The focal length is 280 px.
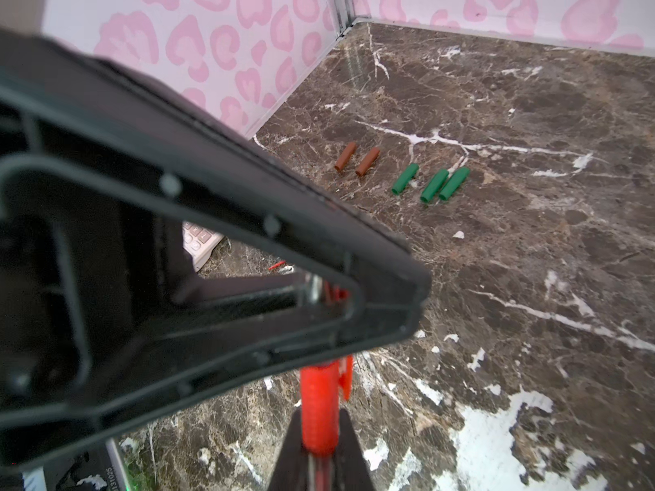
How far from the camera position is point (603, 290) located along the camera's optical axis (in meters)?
0.245

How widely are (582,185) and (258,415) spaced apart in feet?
1.292

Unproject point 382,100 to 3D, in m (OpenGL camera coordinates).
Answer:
(0.083, 0.205, -0.422)

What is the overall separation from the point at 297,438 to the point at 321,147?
39.5 centimetres

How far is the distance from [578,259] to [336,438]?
0.299 metres

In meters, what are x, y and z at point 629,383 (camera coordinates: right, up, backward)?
(0.227, -0.097, -0.216)

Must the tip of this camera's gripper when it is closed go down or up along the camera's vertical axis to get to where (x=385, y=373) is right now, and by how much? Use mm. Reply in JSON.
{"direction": "down", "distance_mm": 64}

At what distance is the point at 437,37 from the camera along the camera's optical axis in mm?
447

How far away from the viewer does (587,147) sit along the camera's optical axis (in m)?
0.301

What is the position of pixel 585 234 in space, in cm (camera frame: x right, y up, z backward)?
(24.1, 1.0, -26.7)

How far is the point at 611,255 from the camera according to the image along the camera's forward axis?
0.834 ft

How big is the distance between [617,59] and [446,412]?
1.392 ft

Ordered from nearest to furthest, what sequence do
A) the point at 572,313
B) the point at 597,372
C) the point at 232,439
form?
the point at 597,372 → the point at 572,313 → the point at 232,439

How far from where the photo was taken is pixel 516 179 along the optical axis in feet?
1.016

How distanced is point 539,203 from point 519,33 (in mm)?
288

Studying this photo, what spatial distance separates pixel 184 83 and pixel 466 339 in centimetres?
52.3

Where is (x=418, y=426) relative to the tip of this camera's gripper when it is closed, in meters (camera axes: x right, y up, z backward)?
(0.082, -0.096, -0.146)

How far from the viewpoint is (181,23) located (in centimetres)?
40.6

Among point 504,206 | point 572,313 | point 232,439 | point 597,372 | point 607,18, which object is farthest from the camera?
point 607,18

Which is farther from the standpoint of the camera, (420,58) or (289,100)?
(289,100)

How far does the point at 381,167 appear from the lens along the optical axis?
0.370 metres

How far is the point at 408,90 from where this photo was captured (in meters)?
0.417

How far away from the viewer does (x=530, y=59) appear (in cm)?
37.3

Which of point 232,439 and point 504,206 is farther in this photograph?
point 504,206

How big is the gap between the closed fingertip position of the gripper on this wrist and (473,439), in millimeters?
205

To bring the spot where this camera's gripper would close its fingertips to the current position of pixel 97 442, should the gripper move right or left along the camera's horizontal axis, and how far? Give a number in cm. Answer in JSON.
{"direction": "left", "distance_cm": 3.6}

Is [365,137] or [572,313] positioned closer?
[572,313]
